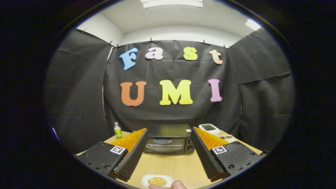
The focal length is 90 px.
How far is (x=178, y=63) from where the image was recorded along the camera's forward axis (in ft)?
3.20

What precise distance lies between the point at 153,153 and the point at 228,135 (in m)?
0.66

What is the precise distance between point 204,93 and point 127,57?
1130 millimetres

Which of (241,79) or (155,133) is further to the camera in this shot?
(241,79)

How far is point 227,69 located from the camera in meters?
0.96

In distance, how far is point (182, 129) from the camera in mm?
517

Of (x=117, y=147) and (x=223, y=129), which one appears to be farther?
(x=223, y=129)

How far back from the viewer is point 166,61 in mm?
970

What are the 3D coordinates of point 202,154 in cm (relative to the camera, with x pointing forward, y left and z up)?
(7.4, -3.9, -7.5)

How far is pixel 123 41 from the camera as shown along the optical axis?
3.804 ft

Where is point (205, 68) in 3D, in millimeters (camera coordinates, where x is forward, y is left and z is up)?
(964, -443, 421)

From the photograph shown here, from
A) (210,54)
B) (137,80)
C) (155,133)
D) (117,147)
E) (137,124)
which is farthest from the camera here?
(210,54)

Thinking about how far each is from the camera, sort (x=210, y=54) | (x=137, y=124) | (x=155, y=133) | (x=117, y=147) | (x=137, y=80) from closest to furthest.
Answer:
1. (x=117, y=147)
2. (x=155, y=133)
3. (x=137, y=124)
4. (x=137, y=80)
5. (x=210, y=54)

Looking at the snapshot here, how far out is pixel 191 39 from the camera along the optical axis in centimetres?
111.6

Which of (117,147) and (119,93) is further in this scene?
(119,93)

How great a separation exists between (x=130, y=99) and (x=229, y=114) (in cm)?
118.2

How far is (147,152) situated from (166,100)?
1.940ft

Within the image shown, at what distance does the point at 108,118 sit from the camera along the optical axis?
2.713ft

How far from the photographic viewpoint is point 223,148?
61 millimetres

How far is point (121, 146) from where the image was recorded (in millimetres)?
74

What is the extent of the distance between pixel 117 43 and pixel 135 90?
1.22m

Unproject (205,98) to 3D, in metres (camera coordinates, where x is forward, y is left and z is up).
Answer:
(0.879, -0.384, -0.010)

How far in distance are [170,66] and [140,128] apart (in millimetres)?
881
